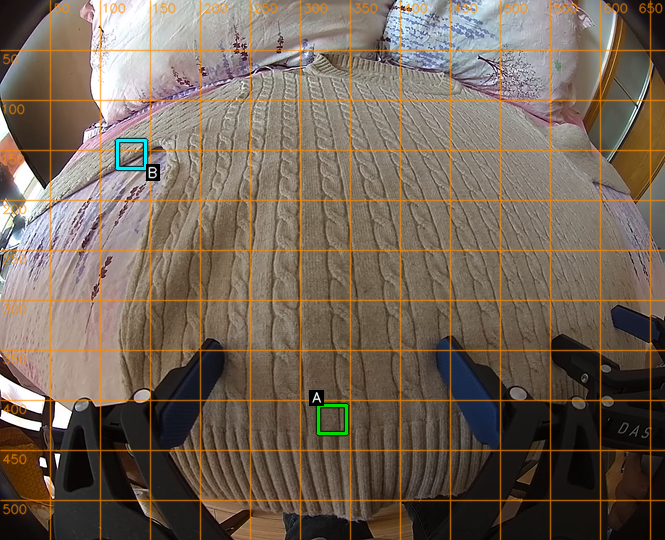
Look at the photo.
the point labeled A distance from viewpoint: 3.5 inches
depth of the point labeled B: 7.3 inches
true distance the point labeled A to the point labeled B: 11.6 inches
